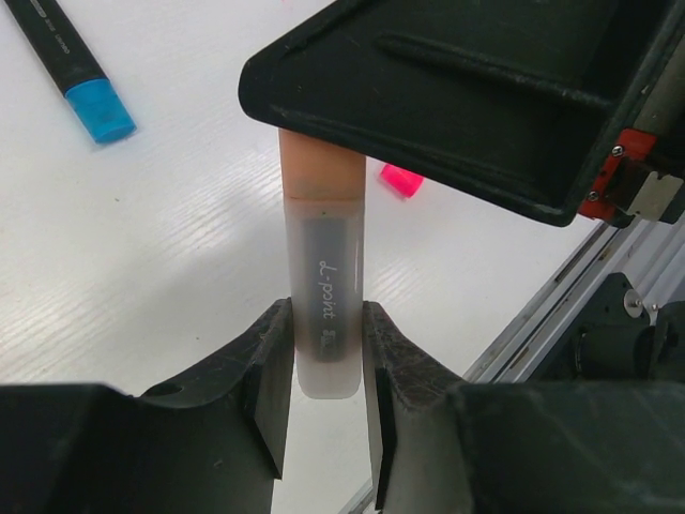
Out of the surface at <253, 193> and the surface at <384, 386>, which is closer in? surface at <384, 386>
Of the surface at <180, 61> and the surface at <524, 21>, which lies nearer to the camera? surface at <524, 21>
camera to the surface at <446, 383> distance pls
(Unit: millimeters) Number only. 76
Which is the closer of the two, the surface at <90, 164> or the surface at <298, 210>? surface at <298, 210>
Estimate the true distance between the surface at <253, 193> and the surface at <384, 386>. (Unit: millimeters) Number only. 237
